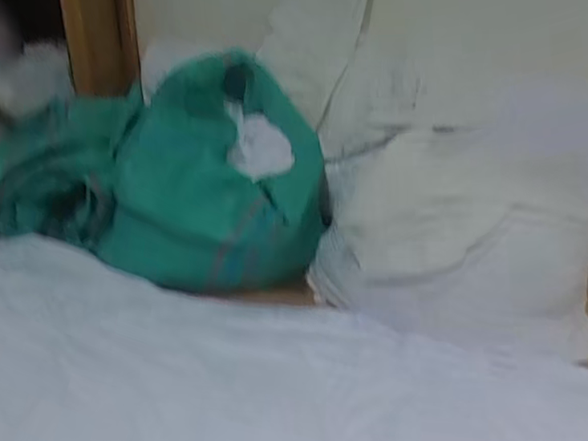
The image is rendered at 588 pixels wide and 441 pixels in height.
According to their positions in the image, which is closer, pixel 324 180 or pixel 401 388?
pixel 401 388

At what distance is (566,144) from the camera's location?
47.78 inches

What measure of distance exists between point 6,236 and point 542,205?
4.088ft

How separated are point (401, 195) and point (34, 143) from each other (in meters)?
0.829

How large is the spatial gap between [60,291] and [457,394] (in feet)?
2.917

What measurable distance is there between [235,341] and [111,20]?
36.29 inches

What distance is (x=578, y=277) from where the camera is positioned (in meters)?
1.295

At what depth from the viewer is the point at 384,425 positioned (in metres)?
1.179

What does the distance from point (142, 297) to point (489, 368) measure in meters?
0.769

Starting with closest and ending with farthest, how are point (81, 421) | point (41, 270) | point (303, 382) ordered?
point (81, 421) → point (303, 382) → point (41, 270)

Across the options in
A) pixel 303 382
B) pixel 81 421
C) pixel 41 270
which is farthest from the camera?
pixel 41 270

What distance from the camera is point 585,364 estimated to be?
1319 millimetres

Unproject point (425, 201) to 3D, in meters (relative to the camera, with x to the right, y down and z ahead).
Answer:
(0.253, -0.036, 1.183)

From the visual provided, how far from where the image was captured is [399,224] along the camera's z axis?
3.978 feet

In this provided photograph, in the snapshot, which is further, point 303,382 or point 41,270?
point 41,270

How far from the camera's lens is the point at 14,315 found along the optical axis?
1307 mm

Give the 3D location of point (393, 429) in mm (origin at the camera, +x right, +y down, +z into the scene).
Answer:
(190, 398, 1174)

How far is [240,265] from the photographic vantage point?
135.2 centimetres

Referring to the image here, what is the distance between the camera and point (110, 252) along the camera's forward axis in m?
1.446

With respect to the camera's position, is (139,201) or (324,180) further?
(324,180)

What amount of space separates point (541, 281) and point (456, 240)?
0.708 feet

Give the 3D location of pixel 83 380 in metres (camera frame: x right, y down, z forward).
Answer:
(-0.396, 0.301, 1.155)

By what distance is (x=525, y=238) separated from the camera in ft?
3.987
